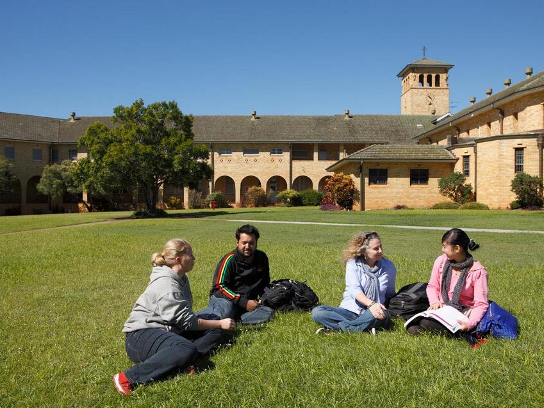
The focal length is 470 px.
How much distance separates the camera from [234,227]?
2088cm

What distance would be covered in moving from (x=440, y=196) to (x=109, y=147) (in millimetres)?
22756

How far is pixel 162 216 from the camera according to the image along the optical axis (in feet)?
105

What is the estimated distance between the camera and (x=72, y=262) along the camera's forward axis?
10.9 metres

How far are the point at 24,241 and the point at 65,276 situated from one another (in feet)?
24.5

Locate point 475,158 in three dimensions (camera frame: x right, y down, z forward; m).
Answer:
(13.75, -3.08, 32.37)

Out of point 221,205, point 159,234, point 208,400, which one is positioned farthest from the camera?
point 221,205

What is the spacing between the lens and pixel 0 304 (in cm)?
692

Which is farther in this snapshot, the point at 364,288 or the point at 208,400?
the point at 364,288

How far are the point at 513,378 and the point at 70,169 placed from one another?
4710 centimetres

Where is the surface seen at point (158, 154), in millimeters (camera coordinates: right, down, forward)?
(-7385, -3254, 30810)

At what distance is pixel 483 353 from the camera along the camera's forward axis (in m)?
4.35

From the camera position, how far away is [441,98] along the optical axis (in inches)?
2468

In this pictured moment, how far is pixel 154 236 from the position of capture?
1709cm

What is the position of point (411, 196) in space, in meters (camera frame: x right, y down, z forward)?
(9.93, -0.55, 33.94)

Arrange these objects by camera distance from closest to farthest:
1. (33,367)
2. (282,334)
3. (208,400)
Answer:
(208,400) < (33,367) < (282,334)

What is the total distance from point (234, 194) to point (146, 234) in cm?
3334

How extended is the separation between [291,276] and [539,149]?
26.5 meters

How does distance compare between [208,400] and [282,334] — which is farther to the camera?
[282,334]

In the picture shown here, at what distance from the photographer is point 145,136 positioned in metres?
31.5

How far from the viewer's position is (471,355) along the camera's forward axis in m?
4.30

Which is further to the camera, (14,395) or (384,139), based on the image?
(384,139)

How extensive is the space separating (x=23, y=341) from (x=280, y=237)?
11.0 meters
